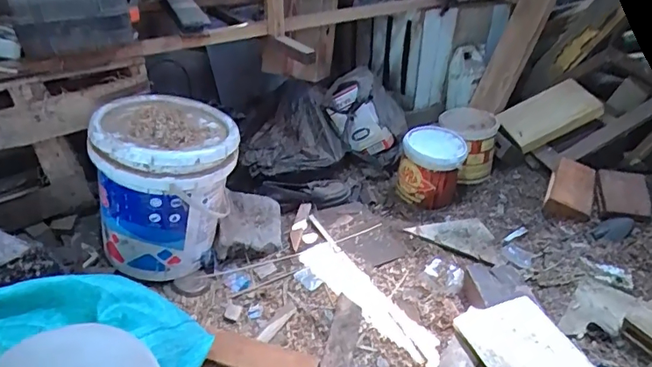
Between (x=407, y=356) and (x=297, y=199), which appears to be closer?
(x=407, y=356)

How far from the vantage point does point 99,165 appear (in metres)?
1.01

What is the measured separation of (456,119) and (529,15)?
1.460 ft

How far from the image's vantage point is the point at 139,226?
1054 mm

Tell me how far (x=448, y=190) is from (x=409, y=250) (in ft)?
0.75

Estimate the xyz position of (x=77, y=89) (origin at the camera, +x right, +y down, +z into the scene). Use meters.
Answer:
(-0.582, -0.218, 1.147)

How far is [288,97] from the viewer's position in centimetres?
145.7

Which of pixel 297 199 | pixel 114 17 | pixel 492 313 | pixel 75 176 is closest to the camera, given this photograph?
pixel 492 313

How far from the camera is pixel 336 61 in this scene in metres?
1.57

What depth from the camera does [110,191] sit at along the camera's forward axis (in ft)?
3.42

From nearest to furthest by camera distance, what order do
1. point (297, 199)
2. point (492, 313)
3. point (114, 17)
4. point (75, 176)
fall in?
1. point (492, 313)
2. point (114, 17)
3. point (75, 176)
4. point (297, 199)

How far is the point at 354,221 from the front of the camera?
1.32 meters

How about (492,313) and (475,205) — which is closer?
(492,313)

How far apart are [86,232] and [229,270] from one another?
0.39 m

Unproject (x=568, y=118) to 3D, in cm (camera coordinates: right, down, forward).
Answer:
(74.1, -20.0, 149.9)

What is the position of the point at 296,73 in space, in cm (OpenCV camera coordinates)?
(-8.2, -30.8, 137.3)

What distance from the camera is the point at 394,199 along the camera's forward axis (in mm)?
1419

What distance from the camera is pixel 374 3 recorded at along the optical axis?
56.14 inches

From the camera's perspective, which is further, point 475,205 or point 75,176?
point 475,205

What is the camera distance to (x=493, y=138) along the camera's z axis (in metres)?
1.41

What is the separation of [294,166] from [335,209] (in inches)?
7.18

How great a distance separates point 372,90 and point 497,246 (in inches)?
21.58

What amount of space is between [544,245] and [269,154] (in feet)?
2.55
